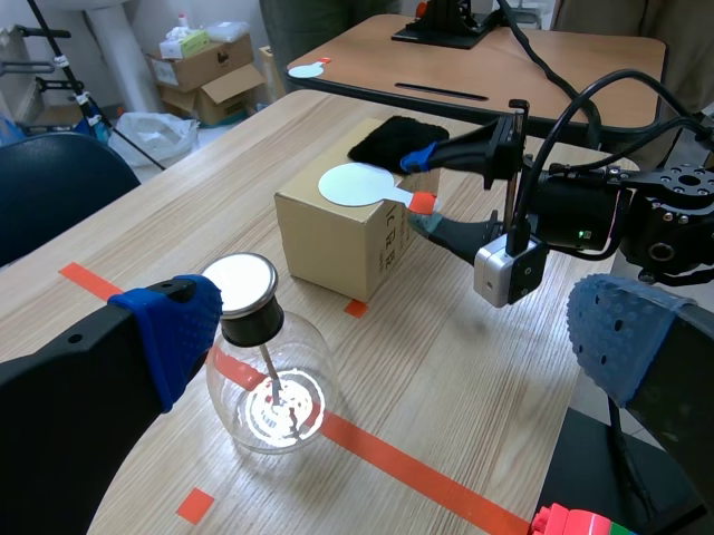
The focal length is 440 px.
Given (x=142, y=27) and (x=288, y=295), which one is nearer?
(x=288, y=295)

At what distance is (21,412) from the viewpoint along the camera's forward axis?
0.061 meters

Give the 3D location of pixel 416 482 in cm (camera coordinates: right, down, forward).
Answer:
(4.1, 15.0, 31.7)

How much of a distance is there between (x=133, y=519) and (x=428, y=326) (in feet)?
0.916

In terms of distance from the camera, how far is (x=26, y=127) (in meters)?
1.708

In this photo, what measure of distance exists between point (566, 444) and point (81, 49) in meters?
2.522

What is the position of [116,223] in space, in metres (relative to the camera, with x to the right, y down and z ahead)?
(-0.299, -0.065, 0.535)

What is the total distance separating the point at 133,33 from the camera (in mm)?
2053

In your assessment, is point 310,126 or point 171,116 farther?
point 171,116

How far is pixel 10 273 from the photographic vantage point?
0.480 m

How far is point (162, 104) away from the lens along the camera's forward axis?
87.69 inches

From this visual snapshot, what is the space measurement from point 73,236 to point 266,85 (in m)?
1.994

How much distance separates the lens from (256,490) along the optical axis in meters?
0.316

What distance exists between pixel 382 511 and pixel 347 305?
0.622 feet

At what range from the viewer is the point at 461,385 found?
37.0cm

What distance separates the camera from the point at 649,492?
0.499 meters

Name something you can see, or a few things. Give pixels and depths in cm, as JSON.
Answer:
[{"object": "flask", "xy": [275, 390], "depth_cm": 29.2}]

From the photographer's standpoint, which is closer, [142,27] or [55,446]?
[55,446]
